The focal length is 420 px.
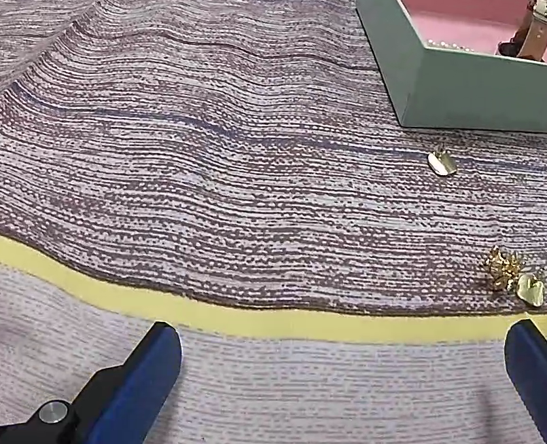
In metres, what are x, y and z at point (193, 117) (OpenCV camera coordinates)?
(-0.038, -0.048, 0.189)

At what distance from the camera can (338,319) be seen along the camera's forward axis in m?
0.136

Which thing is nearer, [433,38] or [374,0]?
[374,0]

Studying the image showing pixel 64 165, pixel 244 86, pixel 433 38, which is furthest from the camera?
pixel 433 38

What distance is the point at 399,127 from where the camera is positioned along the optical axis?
0.203 meters

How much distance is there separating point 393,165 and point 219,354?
4.54 inches

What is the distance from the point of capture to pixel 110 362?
11.4 centimetres

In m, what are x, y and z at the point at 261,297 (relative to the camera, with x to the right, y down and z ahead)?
(-0.004, 0.025, 0.139)

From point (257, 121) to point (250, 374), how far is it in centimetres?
11.9

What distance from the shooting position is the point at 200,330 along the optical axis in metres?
0.129

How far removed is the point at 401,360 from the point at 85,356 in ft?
0.326

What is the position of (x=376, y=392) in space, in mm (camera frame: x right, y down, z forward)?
(30, 53, 119)

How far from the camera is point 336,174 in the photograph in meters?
0.178

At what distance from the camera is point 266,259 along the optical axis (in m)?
0.148

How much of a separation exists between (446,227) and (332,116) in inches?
3.16

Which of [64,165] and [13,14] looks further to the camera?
[13,14]

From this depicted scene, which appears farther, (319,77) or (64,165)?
(319,77)

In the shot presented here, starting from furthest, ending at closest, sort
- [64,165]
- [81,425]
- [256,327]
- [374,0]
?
[374,0], [64,165], [256,327], [81,425]

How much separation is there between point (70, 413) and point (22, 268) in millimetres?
70

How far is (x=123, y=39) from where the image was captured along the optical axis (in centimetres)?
22.8

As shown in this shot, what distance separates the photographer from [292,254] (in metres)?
0.150

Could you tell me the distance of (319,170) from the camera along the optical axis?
0.178m

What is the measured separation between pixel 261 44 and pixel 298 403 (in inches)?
8.17
